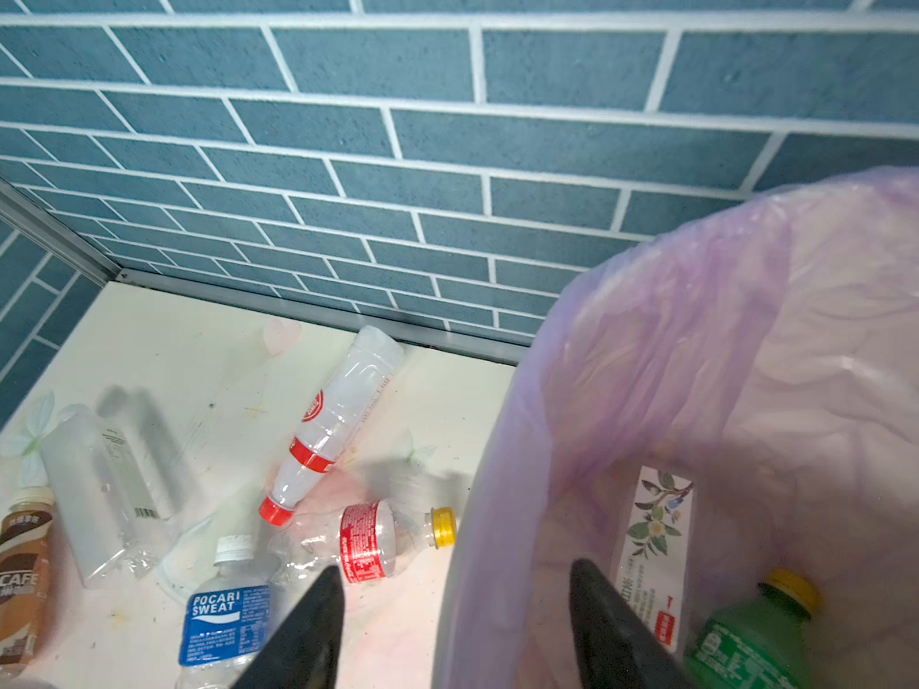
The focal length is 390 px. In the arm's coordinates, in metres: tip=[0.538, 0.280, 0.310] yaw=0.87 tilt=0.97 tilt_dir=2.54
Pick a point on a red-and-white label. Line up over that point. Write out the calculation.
Red-and-white label: at (360, 561)
Going straight down, the gripper lands at: (451, 578)
Offset right in the picture ~ -0.108 m
Offset up in the picture ~ 0.013 m
Picture right, in the arm's axes = (cos(yaw), sin(yaw)) = (cos(0.87), sin(0.87)) = (0.645, 0.764)
Picture up, in the arm's axes = (-sin(yaw), cos(yaw)) = (-0.764, 0.645)
Move = offset right * picture right + offset up * picture up = -0.108 * (0.645, 0.764) + 0.013 * (-0.764, 0.645) = (-0.080, -0.074) m
Target = tip + move = (0.538, 0.280) + (-0.080, -0.074) = (0.458, 0.206) m
Length of the move = sqrt((-0.080)**2 + (-0.074)**2) = 0.109 m
Lined up before the move (within 0.02 m)? 0.109 >= 0.02, so no
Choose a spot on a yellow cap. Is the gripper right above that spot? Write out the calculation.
Yellow cap: at (782, 580)
Going straight down, the gripper lands at: (451, 578)
Offset right in the picture ~ 0.188 m
Offset up in the picture ~ 0.004 m
Picture right, in the arm's axes = (cos(yaw), sin(yaw)) = (cos(0.87), sin(0.87)) = (0.645, 0.764)
Picture up, in the arm's axes = (-sin(yaw), cos(yaw)) = (-0.764, 0.645)
Move = offset right * picture right + offset up * picture up = 0.188 * (0.645, 0.764) + 0.004 * (-0.764, 0.645) = (0.118, 0.146) m
Target = tip + move = (0.538, 0.280) + (0.118, 0.146) = (0.656, 0.426) m
Length of the move = sqrt(0.118**2 + 0.146**2) = 0.188 m
Lined up (within 0.02 m)? 0.188 >= 0.02, so no
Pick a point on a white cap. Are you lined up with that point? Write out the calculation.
White cap: at (234, 546)
Going straight down, the gripper lands at: (451, 578)
Offset right in the picture ~ -0.263 m
Offset up in the picture ~ 0.027 m
Picture right, in the arm's axes = (cos(yaw), sin(yaw)) = (cos(0.87), sin(0.87)) = (0.645, 0.764)
Picture up, in the arm's axes = (-sin(yaw), cos(yaw)) = (-0.764, 0.645)
Move = offset right * picture right + offset up * picture up = -0.263 * (0.645, 0.764) + 0.027 * (-0.764, 0.645) = (-0.190, -0.184) m
Target = tip + move = (0.538, 0.280) + (-0.190, -0.184) = (0.348, 0.096) m
Length of the move = sqrt((-0.190)**2 + (-0.184)**2) = 0.264 m
Lined up (within 0.02 m)? 0.264 >= 0.02, so no
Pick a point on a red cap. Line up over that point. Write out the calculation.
Red cap: at (273, 513)
Going straight down, the gripper lands at: (451, 578)
Offset right in the picture ~ -0.214 m
Offset up in the picture ~ 0.054 m
Picture right, in the arm's axes = (cos(yaw), sin(yaw)) = (cos(0.87), sin(0.87)) = (0.645, 0.764)
Picture up, in the arm's axes = (-sin(yaw), cos(yaw)) = (-0.764, 0.645)
Move = offset right * picture right + offset up * picture up = -0.214 * (0.645, 0.764) + 0.054 * (-0.764, 0.645) = (-0.179, -0.129) m
Target = tip + move = (0.538, 0.280) + (-0.179, -0.129) = (0.359, 0.151) m
Length of the move = sqrt((-0.179)**2 + (-0.129)**2) = 0.221 m
Lined up before the move (within 0.02 m)? 0.221 >= 0.02, so no
